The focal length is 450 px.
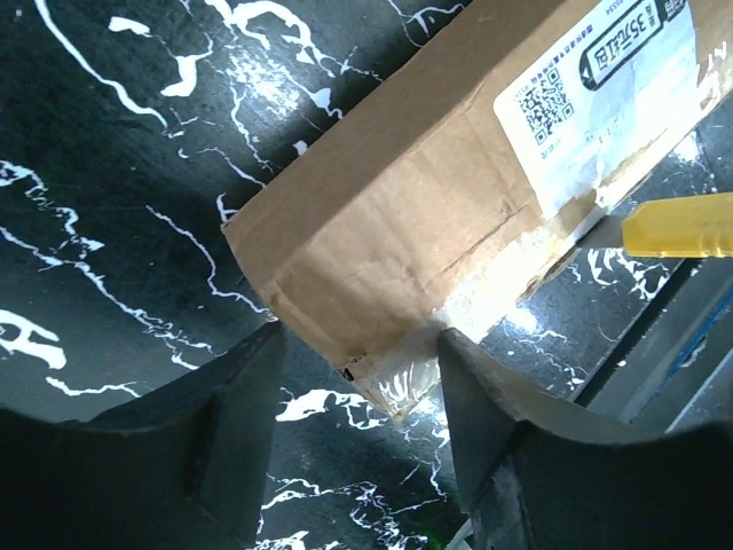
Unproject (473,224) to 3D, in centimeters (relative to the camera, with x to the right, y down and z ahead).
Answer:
(3.2, -1.7, 13.6)

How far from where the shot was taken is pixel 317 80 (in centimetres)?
17.1

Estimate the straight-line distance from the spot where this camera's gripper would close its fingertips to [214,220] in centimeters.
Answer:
7.5

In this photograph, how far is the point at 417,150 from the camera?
0.399 ft

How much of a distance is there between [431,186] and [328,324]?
0.161 feet

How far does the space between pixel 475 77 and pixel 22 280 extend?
163 millimetres

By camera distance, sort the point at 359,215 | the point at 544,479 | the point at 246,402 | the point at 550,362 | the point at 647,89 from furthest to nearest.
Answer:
the point at 550,362 → the point at 647,89 → the point at 359,215 → the point at 246,402 → the point at 544,479

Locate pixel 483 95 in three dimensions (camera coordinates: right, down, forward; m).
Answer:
(0.032, -0.051, 0.123)

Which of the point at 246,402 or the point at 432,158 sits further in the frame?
the point at 432,158

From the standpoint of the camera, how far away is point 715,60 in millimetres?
149

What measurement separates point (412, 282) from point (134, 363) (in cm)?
12.1

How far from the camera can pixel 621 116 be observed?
0.14 m

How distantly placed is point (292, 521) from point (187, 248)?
165 millimetres

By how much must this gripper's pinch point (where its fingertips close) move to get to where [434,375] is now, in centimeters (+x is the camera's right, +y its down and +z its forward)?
(2.4, 1.3, 0.2)

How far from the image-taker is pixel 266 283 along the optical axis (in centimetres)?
11.9

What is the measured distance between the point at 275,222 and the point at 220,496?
7.6 centimetres

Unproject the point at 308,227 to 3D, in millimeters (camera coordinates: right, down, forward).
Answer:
(-16, -14, 122)

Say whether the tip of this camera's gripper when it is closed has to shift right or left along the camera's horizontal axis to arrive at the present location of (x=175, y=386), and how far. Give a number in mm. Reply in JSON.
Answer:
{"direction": "left", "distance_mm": 37}

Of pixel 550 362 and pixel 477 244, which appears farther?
pixel 550 362

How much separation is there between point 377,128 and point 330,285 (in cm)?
5.4

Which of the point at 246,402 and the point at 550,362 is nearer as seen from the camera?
the point at 246,402

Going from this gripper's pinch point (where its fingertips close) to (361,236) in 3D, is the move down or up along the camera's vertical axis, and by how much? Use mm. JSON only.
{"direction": "up", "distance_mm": 31}

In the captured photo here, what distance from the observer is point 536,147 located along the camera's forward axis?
0.14 metres

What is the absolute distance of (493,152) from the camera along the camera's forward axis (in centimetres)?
13.0

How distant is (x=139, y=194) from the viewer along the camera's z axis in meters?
0.16

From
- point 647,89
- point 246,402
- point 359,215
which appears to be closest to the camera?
point 246,402

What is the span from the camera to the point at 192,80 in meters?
0.15
